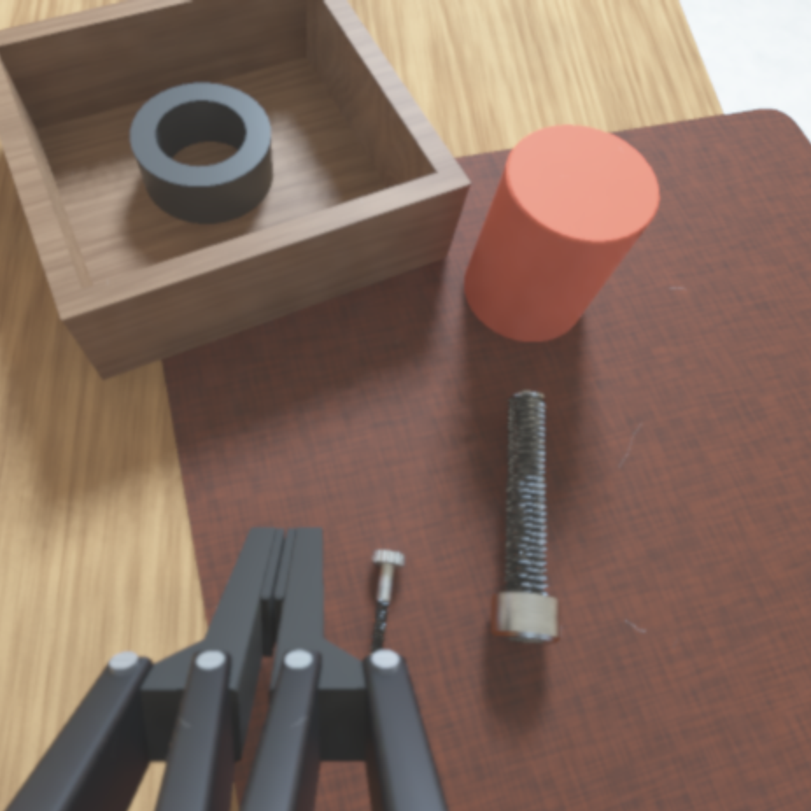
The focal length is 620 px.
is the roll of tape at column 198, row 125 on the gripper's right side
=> No.
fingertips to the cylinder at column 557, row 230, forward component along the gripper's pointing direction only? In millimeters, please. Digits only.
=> 28
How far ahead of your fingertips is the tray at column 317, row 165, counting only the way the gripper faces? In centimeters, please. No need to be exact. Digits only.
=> 11
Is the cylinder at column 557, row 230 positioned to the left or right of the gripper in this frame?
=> right
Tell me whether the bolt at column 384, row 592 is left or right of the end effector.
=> right
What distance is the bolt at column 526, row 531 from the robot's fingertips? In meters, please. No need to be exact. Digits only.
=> 0.07
